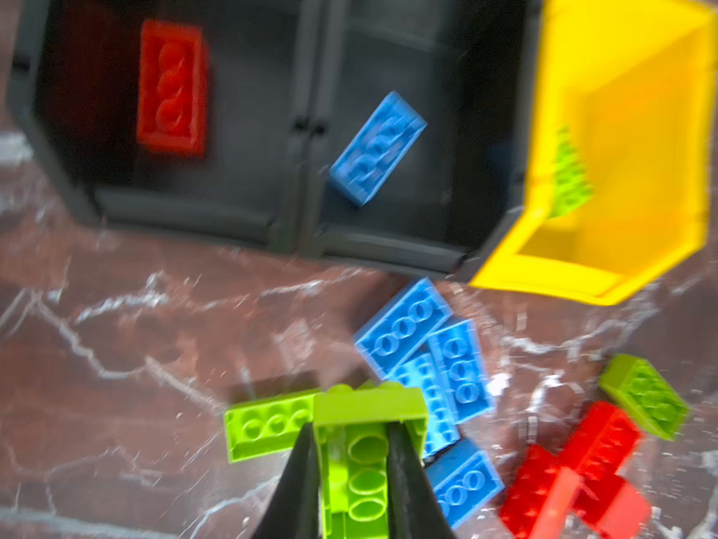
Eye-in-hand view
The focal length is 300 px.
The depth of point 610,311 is 27.2 centimetres.
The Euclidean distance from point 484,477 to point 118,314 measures 27.6 centimetres.
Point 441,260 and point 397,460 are 13.8 centimetres apart.
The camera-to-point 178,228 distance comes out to 17.1 centimetres.
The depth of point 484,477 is 22.3 centimetres.
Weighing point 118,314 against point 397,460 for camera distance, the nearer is point 397,460.
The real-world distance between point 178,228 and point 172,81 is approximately 8.5 centimetres.
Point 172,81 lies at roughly 18.0 centimetres from the camera.
